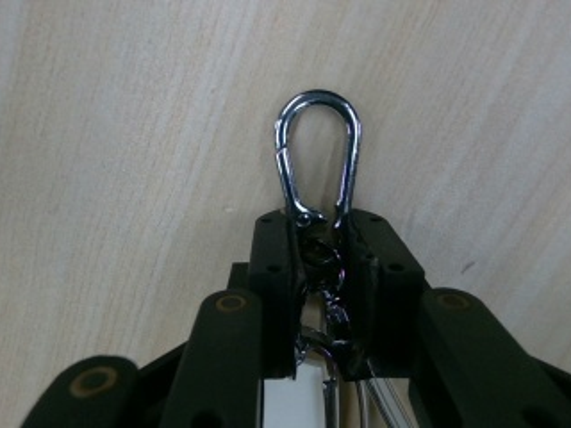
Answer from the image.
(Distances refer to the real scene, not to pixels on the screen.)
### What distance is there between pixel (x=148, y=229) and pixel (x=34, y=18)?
5.8 centimetres

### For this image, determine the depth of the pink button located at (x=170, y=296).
No pink button in this image

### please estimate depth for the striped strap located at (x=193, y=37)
Not in the image

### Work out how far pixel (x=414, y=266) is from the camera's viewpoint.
6.8 centimetres

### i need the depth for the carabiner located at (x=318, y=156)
10.0 centimetres

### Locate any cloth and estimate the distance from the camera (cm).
No cloth in view

